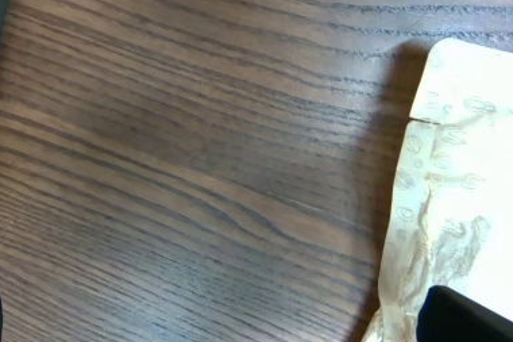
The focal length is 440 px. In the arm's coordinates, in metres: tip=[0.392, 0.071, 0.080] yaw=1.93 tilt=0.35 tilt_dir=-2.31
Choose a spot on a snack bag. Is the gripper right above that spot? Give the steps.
Snack bag: at (512, 225)
Spot straight below the gripper: (235, 205)
Error right in the image ≈ 0.082 m
Error up in the image ≈ 0.011 m, after correcting for the viewing angle (in raw pixels, the point is below the landing spot)
Image right, in the arm's axes = (cos(yaw), sin(yaw)) = (cos(1.93), sin(1.93)) = (-0.352, 0.936)
Image up, in the arm's axes = (-sin(yaw), cos(yaw)) = (-0.936, -0.352)
Move = error right · image right + error up · image up = 0.082 · (-0.352, 0.936) + 0.011 · (-0.936, -0.352) = (-0.039, 0.073) m
New position = tip + move = (0.392, 0.071) + (-0.039, 0.073) = (0.353, 0.144) m
Length of the move = √((-0.039)² + 0.073²) = 0.083 m
Lined up (within 0.02 m)? 0.083 ≥ 0.02, so no
